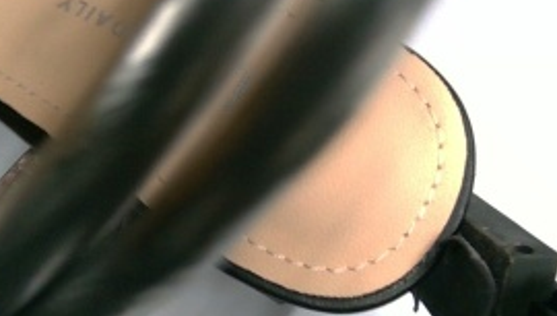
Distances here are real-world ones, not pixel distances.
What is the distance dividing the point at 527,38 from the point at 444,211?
116 mm

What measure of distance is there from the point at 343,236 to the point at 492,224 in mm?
26

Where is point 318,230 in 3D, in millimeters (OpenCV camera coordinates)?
(7, 13, 79)

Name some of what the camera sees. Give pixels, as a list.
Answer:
- blurred dark strap [161, 89]

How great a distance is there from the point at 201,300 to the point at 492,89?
119mm

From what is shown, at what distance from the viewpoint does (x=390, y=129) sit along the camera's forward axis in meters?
0.086

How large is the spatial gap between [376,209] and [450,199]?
0.042ft

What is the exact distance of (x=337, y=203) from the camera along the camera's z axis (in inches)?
3.19

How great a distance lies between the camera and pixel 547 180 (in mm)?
157

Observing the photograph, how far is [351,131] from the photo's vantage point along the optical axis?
86mm

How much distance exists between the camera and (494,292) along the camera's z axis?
0.072 metres

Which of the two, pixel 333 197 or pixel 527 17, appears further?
pixel 527 17

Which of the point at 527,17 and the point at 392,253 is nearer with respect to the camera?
the point at 392,253

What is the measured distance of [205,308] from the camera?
127mm

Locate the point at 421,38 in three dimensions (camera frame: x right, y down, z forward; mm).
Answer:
(48, -40, 157)

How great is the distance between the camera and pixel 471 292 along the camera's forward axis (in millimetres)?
76

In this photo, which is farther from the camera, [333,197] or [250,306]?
[250,306]

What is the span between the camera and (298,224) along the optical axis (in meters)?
0.080
